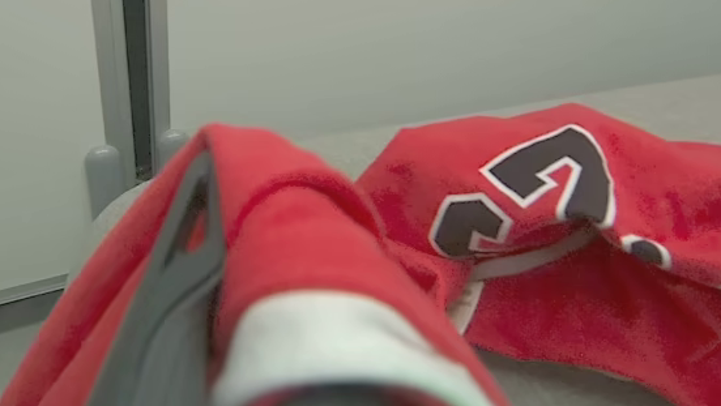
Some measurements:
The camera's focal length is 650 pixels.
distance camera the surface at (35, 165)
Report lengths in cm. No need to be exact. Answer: Somewhere near 63 centimetres.
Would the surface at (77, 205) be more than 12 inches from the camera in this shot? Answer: Yes.
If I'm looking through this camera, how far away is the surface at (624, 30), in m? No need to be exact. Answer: It's about 1.02 metres away.
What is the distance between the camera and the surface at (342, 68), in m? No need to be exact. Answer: Looks like 0.78 metres.
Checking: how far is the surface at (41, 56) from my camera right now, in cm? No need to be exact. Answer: The depth is 57 centimetres.
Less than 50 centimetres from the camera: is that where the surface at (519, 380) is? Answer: Yes.
